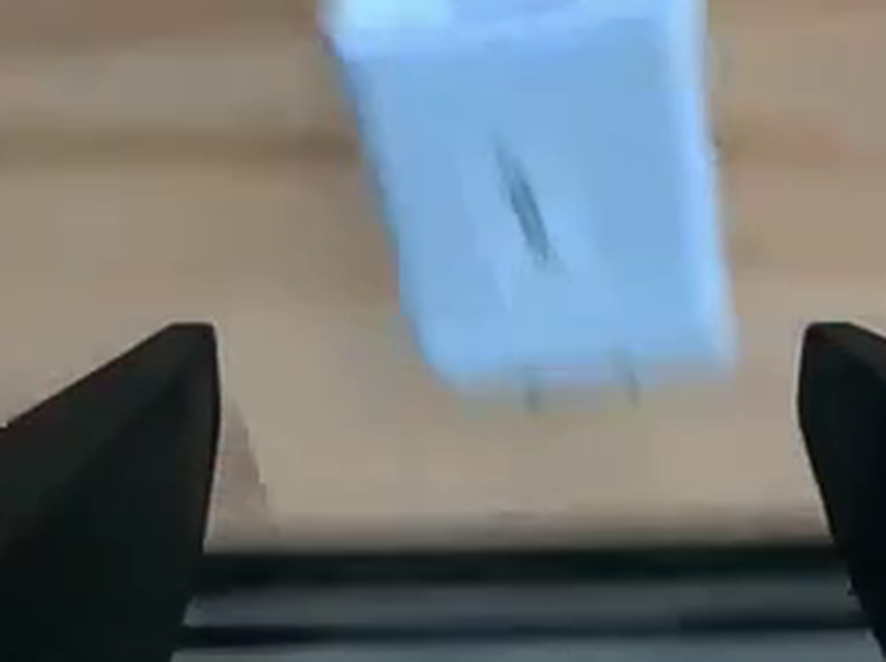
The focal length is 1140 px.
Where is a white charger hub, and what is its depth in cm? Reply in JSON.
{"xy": [513, 15], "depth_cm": 10.8}
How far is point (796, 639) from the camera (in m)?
0.21
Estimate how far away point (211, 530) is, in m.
0.20
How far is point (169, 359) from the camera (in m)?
0.09
